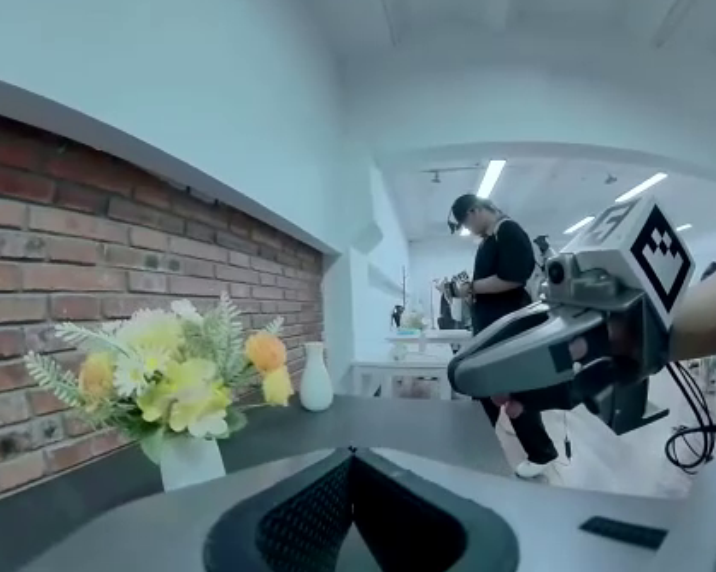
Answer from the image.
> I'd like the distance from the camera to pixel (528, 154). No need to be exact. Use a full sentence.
The camera sees pixel (528, 154) at a depth of 5 ft.
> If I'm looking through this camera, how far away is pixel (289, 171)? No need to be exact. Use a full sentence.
Pixel (289, 171) is at a depth of 4 ft.
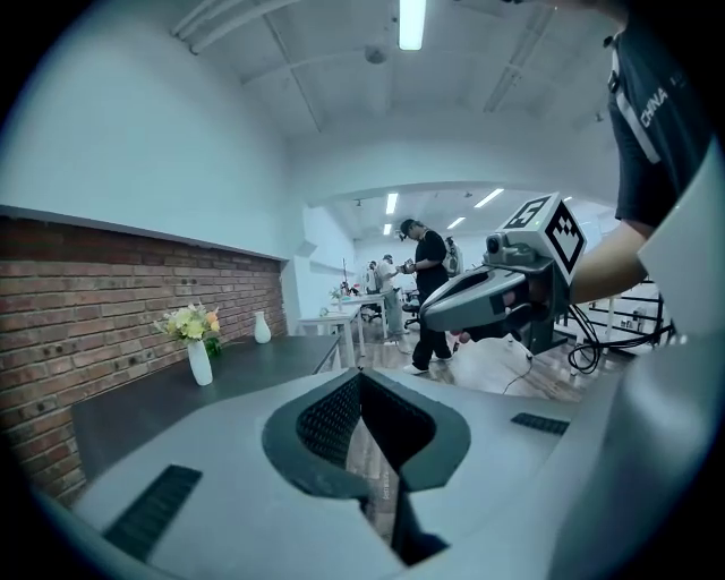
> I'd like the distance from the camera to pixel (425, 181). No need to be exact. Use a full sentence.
The camera sees pixel (425, 181) at a depth of 6 ft.
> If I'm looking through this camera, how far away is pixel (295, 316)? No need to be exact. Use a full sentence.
Pixel (295, 316) is at a depth of 6 ft.
